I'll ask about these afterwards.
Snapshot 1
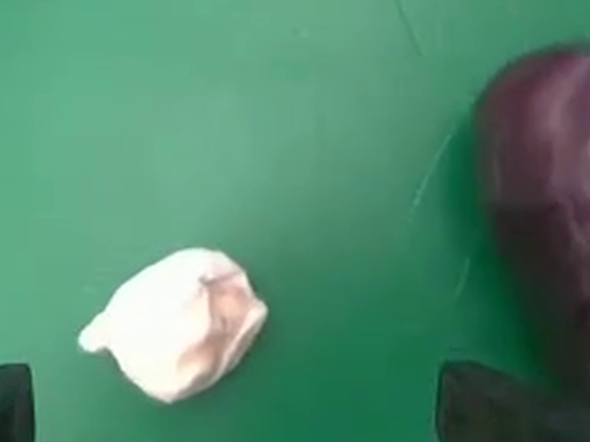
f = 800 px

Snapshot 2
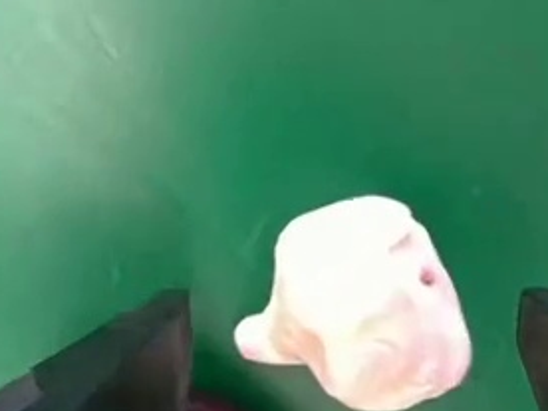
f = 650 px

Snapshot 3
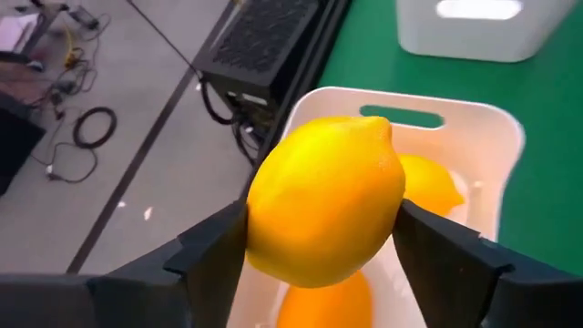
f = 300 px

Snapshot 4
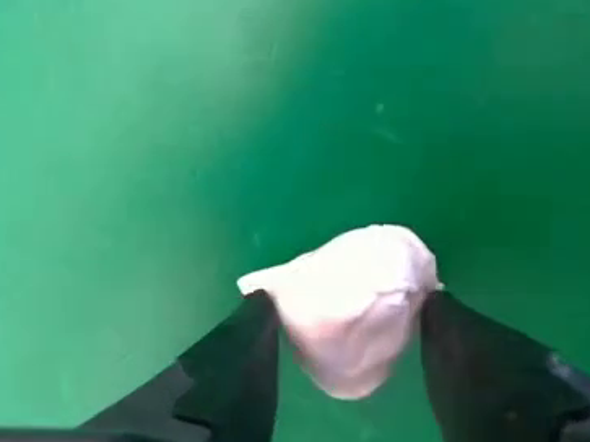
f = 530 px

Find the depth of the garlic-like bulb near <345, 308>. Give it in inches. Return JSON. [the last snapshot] {"result_in": 3.9}
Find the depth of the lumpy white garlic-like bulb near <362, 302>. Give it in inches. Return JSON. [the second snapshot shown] {"result_in": 3.9}
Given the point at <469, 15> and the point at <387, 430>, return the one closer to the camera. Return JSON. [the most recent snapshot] {"result": "point at <469, 15>"}
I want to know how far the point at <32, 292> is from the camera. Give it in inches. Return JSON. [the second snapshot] {"result_in": 4.7}
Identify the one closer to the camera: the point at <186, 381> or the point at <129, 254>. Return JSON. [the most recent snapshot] {"result": "point at <186, 381>"}
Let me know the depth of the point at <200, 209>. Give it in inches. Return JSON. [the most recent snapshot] {"result_in": 4.6}
